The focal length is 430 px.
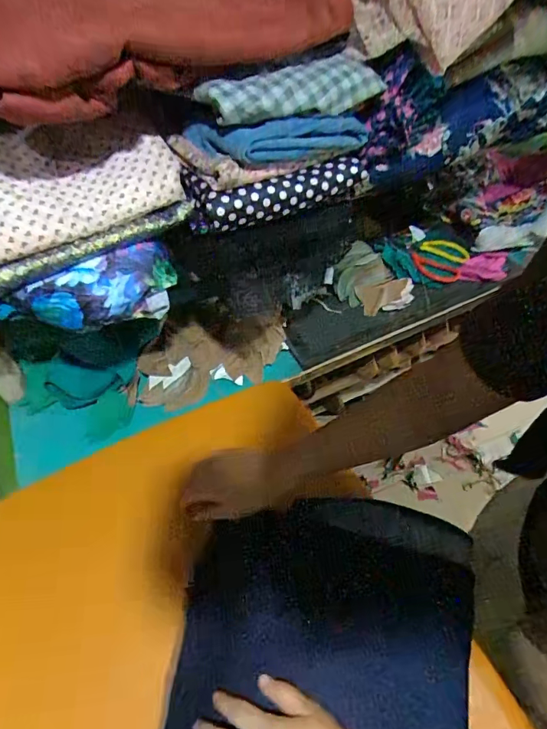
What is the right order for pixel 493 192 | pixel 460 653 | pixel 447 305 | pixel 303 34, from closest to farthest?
pixel 460 653 → pixel 303 34 → pixel 447 305 → pixel 493 192

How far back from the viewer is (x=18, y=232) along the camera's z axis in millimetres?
500

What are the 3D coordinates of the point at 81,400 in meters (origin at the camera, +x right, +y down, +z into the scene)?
(-0.339, 0.063, 0.767)

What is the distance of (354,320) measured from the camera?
2.767ft

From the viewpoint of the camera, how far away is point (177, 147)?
54.7 cm

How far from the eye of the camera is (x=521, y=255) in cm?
90.8

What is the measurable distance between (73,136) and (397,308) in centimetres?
60.6

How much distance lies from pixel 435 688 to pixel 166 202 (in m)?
0.595

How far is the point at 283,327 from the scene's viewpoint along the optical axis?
834mm

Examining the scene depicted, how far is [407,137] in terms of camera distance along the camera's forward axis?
0.624 metres

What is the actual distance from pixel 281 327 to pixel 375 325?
18.2cm

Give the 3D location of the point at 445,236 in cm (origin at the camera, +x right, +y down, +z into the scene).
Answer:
(38.1, -28.5, 96.2)

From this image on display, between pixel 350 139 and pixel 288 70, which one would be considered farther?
pixel 350 139

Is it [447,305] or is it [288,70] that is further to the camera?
[447,305]

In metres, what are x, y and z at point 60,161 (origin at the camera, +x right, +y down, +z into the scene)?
(-0.266, -0.253, 0.541)

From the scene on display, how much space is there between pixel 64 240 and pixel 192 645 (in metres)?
0.465

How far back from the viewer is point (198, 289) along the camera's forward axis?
73.6cm

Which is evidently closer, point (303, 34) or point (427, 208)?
point (303, 34)

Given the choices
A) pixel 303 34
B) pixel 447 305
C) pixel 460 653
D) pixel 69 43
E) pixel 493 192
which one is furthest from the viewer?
pixel 493 192

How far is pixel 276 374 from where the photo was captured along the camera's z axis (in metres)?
0.801

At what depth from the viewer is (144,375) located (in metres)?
0.789

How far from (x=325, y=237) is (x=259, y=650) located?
57.6cm

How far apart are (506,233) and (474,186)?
0.213 metres
